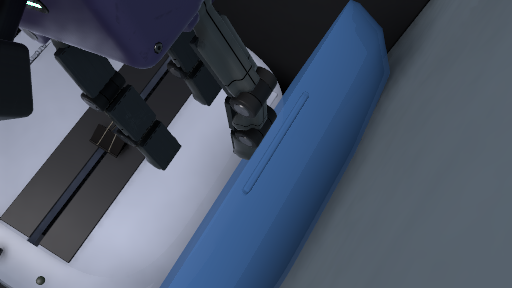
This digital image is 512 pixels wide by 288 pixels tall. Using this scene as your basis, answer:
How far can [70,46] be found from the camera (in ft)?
0.755

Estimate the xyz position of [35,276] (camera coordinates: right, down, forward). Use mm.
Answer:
(-201, 121, 448)

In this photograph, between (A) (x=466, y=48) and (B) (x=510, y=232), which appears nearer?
(B) (x=510, y=232)

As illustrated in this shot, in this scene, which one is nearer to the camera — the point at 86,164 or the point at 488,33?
the point at 488,33

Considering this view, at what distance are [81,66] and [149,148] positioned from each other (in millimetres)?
72

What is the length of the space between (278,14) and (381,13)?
5.86 inches

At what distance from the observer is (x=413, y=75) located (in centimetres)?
31.6

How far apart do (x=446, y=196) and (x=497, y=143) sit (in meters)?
0.021

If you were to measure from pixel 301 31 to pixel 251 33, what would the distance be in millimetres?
96

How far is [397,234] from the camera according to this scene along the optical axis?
0.162m

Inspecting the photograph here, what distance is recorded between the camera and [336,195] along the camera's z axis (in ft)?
1.079

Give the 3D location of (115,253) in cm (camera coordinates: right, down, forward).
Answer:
(-13.3, 10.3, 46.3)

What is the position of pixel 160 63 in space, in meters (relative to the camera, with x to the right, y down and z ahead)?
(-0.103, -0.086, 0.527)

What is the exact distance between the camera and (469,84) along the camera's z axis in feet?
0.605

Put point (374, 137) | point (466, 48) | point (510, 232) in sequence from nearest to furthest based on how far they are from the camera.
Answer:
1. point (510, 232)
2. point (466, 48)
3. point (374, 137)

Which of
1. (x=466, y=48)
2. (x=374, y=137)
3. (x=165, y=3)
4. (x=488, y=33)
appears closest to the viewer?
(x=165, y=3)

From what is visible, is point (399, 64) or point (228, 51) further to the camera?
point (399, 64)

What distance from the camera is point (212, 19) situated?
20.1 cm

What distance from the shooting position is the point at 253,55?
0.551 metres

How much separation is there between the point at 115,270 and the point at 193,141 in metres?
0.146

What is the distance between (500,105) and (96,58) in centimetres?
18.8

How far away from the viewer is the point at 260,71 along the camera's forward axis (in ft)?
0.765

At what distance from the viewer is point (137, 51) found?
169 millimetres
